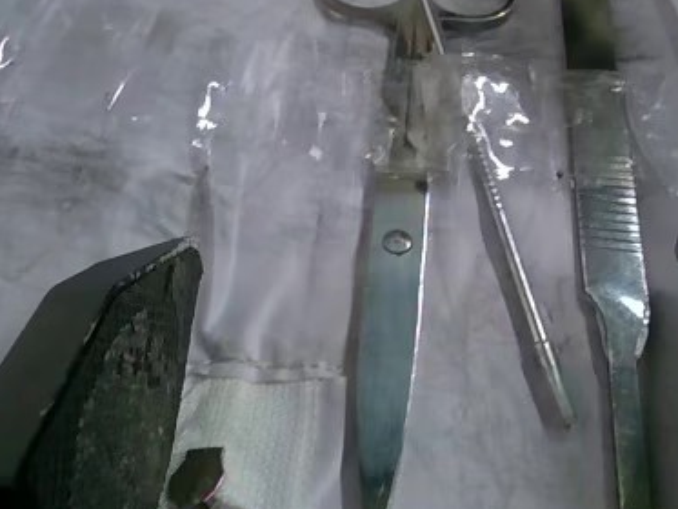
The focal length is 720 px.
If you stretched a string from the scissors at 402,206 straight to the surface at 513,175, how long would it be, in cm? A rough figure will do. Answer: As the crow flies, the scissors at 402,206 to the surface at 513,175 is 2 centimetres.
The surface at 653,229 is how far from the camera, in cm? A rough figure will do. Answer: The surface at 653,229 appears at a camera distance of 11 centimetres.
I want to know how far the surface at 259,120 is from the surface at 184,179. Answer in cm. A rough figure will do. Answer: The surface at 259,120 and the surface at 184,179 are 2 centimetres apart.
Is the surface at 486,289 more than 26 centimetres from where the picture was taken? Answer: No.
